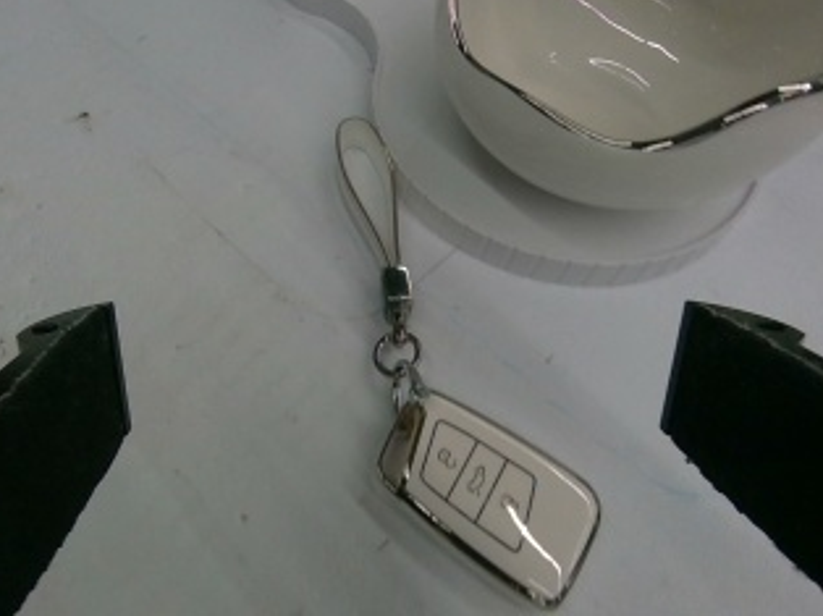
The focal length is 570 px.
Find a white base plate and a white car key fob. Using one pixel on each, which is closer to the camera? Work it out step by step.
White base plate: pixel (559, 242), depth: about 21.2 cm
White car key fob: pixel (494, 491), depth: about 16.6 cm
Compare the depths: 16.6 < 21.2
Closer to the camera: white car key fob
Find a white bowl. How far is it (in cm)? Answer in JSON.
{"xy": [640, 93], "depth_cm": 23.3}
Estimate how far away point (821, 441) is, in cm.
6.9
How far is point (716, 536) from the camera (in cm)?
17.7
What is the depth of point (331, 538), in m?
0.175
